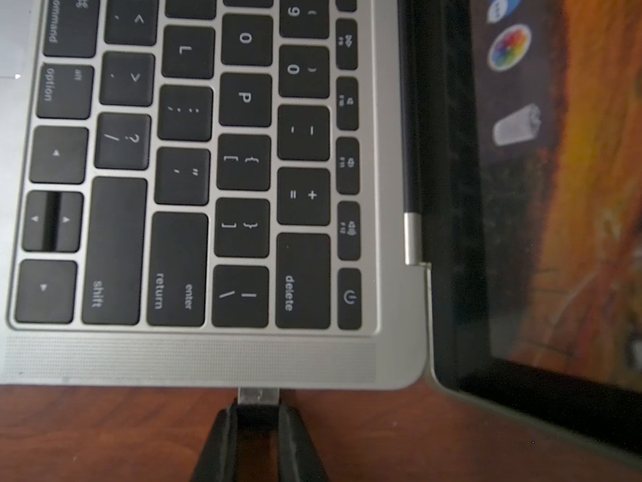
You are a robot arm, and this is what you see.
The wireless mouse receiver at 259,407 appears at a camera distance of 9 centimeters.
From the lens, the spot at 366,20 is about 11 centimeters away.
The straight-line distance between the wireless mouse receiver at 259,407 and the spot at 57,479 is 6 centimeters.
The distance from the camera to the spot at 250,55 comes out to 10 centimeters.
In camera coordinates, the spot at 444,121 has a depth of 10 centimeters.
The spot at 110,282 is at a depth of 8 centimeters.
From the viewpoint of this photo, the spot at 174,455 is 9 centimeters away.
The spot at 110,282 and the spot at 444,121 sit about 10 centimeters from each other.
